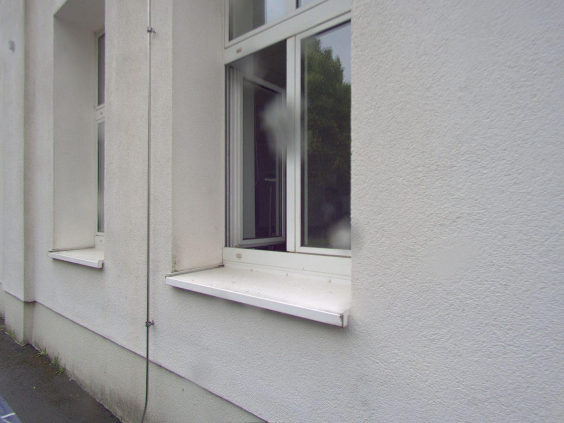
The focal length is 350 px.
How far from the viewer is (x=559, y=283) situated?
4.73 metres

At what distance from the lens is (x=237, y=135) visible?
2305 mm

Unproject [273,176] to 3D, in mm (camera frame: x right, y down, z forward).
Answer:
(-65, -265, 2743)

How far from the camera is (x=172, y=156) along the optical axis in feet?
6.88

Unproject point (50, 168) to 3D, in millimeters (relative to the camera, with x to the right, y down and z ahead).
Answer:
(-2257, -406, 3285)

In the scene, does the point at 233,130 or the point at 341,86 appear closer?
the point at 341,86

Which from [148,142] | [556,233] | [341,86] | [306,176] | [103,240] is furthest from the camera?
[556,233]

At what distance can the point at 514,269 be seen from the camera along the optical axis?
5022mm

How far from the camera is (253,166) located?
2451 mm

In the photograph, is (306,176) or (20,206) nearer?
(306,176)

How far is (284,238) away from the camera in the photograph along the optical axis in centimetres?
285

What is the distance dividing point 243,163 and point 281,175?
368 mm

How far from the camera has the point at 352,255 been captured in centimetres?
447

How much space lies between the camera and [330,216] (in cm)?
183

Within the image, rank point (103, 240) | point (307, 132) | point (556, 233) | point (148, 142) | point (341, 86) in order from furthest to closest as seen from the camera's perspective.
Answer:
point (556, 233) → point (103, 240) → point (148, 142) → point (307, 132) → point (341, 86)

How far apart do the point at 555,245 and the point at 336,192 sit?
4.42 metres

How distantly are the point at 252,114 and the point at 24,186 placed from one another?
2.78m

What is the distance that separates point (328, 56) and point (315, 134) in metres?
0.68

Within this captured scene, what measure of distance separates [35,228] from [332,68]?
3.67 m

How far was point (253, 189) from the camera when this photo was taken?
2.47 meters

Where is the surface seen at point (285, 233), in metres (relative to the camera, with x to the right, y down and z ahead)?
(0.03, 0.17, 2.76)

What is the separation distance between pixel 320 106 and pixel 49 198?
2.94 meters

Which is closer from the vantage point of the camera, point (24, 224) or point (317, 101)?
point (317, 101)
